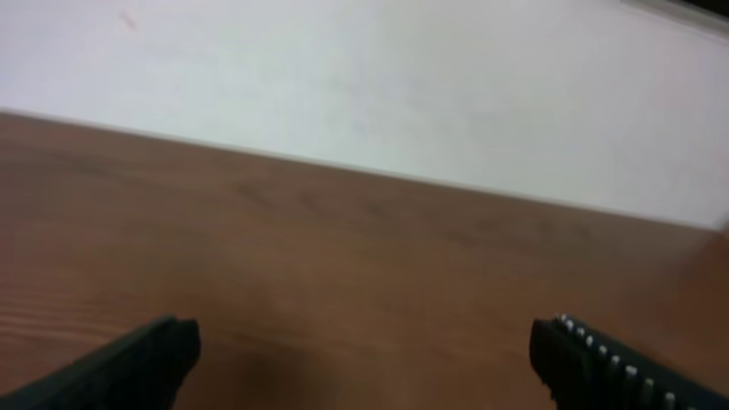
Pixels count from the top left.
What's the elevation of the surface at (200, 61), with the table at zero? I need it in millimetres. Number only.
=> 134
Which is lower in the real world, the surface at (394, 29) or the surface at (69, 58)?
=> surface at (69, 58)
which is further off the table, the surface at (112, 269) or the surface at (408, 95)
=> surface at (408, 95)
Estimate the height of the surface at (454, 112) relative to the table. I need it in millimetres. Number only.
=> 141
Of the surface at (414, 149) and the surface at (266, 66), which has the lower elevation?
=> surface at (414, 149)
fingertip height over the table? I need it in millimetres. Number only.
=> 280
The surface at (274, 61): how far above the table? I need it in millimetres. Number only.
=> 158
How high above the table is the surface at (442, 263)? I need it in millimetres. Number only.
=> 0
